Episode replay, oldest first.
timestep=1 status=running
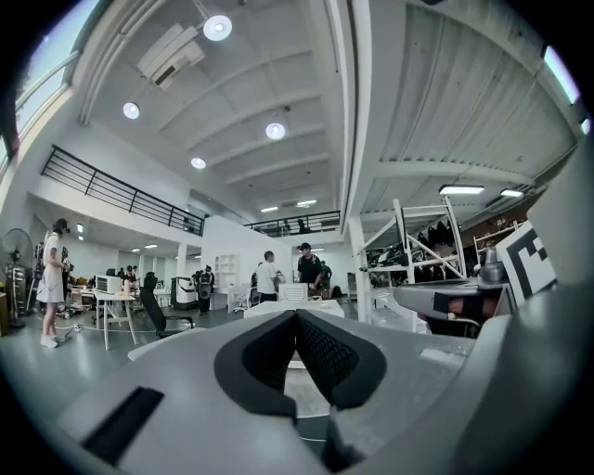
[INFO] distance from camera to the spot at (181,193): 4.51 metres
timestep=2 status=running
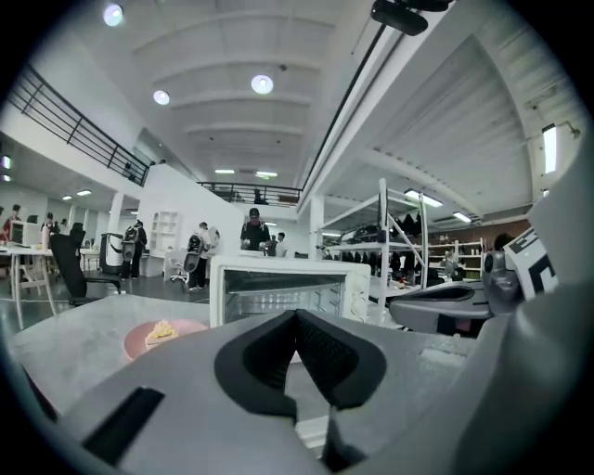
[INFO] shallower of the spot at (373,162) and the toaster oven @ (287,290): the toaster oven @ (287,290)
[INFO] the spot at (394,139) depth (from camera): 1.51 metres
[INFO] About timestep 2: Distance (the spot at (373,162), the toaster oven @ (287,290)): 2.27 metres
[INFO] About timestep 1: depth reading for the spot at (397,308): 1.18 metres
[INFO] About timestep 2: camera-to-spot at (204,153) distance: 5.53 metres
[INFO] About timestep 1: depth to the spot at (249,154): 5.06 metres
